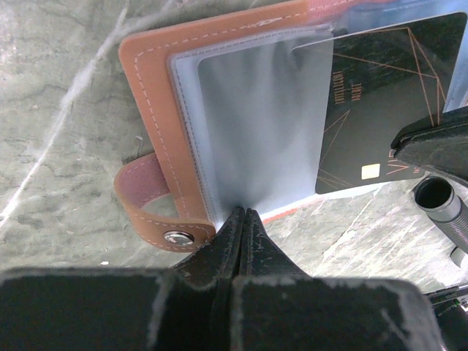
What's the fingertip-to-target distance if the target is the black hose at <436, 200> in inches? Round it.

5

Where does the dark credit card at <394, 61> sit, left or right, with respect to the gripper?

right

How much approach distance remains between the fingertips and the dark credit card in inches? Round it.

1

